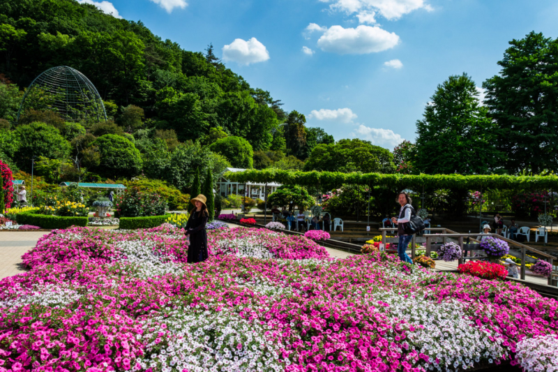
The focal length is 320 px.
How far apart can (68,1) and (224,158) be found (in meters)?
46.6

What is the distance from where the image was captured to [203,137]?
4681 cm

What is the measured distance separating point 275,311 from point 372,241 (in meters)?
7.74

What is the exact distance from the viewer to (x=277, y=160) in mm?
52438

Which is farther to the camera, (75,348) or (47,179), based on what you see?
(47,179)

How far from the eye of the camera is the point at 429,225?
53.9 ft

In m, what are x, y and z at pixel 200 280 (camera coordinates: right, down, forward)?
(-1.16, 1.40, 4.75)

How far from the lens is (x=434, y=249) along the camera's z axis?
8312 mm

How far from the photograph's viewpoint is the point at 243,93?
194 feet

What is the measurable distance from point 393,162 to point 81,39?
48145mm

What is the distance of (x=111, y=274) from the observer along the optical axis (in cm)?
527

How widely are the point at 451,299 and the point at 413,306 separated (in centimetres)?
75

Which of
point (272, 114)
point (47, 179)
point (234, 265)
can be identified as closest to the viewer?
point (234, 265)

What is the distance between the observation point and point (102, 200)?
1788 centimetres

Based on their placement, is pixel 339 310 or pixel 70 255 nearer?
pixel 339 310

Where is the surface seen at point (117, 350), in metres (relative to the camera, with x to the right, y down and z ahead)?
(-1.38, 1.41, 2.75)

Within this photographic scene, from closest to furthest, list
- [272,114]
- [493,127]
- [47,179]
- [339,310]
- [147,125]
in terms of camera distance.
1. [339,310]
2. [493,127]
3. [47,179]
4. [147,125]
5. [272,114]

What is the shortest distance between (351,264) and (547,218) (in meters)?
14.3

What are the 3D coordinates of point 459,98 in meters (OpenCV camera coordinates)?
(13.60, -6.63, 24.16)

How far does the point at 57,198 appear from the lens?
50.3ft

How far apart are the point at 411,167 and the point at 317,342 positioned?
27.7 metres

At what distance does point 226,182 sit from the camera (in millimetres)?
34844

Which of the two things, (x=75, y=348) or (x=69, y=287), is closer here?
(x=75, y=348)
